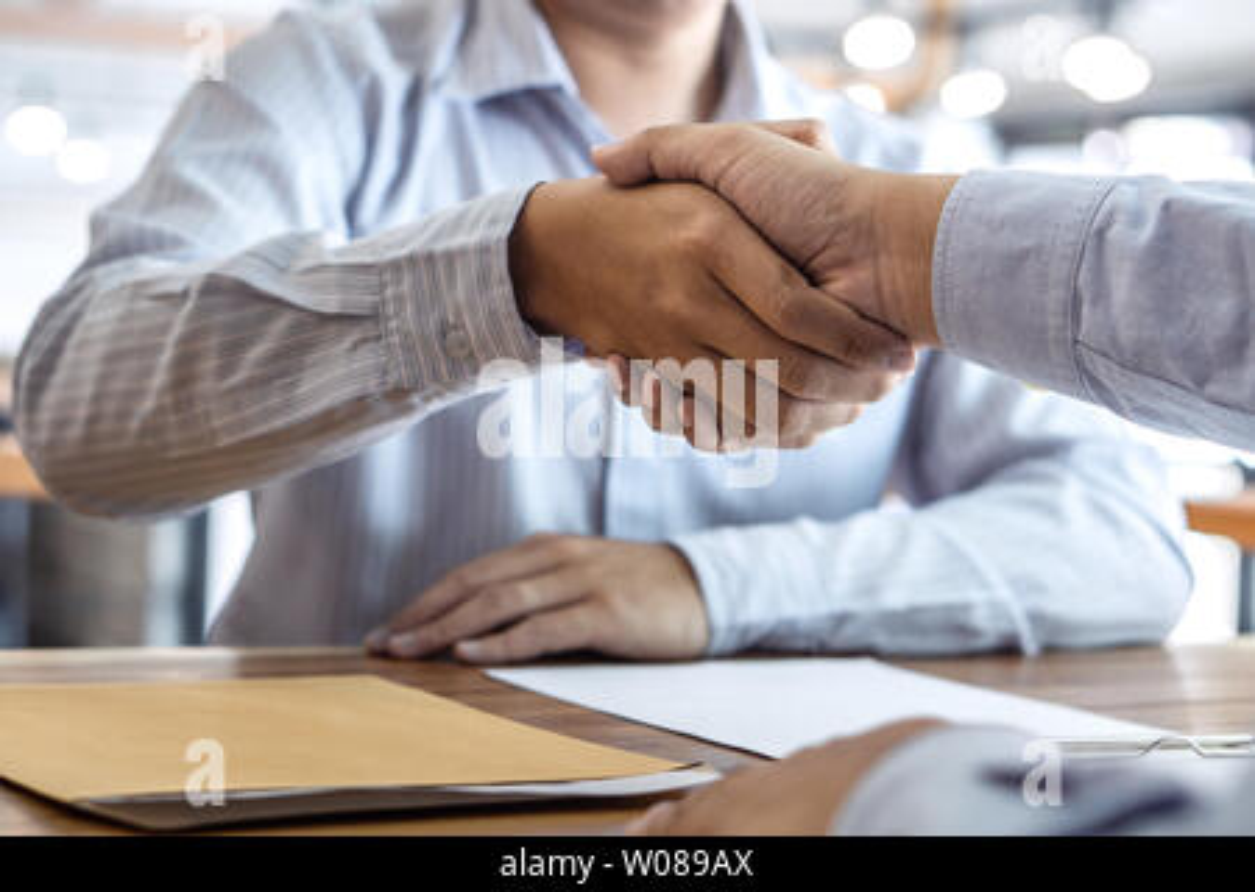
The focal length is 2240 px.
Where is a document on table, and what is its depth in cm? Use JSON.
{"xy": [793, 698], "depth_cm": 97.6}
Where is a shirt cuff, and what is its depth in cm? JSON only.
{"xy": [1016, 271], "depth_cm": 89.7}
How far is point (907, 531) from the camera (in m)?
1.218
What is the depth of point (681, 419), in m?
1.046
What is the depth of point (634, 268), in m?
0.992
